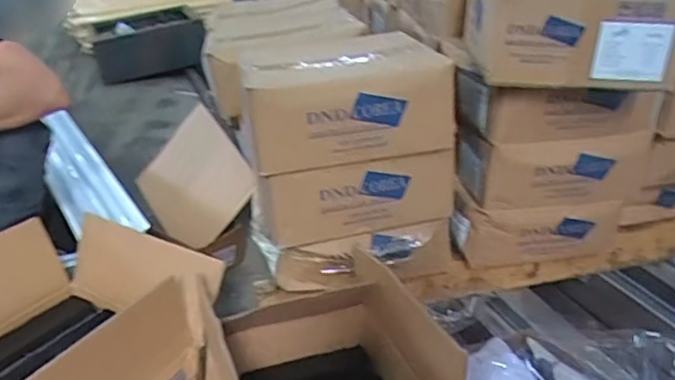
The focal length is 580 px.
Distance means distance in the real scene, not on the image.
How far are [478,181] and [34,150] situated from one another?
761 millimetres

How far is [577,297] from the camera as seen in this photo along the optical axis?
1188 millimetres

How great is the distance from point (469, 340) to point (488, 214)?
0.229 meters

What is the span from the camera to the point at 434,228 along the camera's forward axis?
1.007 m

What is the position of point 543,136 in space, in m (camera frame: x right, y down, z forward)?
(0.345, -0.090, 0.977)

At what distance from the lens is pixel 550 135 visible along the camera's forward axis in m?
0.978

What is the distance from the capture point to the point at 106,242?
39.14 inches

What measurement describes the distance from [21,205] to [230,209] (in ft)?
1.414

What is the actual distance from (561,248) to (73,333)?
34.71 inches

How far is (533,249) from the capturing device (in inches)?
43.25

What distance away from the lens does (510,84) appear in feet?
2.896

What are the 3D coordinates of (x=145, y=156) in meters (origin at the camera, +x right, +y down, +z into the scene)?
(-0.611, -0.108, 1.853)

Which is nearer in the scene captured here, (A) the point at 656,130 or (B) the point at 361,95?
(B) the point at 361,95

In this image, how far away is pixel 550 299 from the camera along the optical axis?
116.7cm

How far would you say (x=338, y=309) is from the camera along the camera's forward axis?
1008 millimetres

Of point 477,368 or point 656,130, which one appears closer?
point 477,368

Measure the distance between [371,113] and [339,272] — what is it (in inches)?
11.42

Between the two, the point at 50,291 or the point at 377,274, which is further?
the point at 50,291

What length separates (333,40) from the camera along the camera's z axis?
1077 millimetres

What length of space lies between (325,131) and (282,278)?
11.47 inches

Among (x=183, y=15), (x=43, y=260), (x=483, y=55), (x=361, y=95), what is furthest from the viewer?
(x=183, y=15)

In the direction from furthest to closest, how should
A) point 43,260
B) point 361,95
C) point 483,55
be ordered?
1. point 43,260
2. point 483,55
3. point 361,95

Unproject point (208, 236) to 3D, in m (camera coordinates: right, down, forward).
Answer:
(-0.306, 0.111, 1.377)
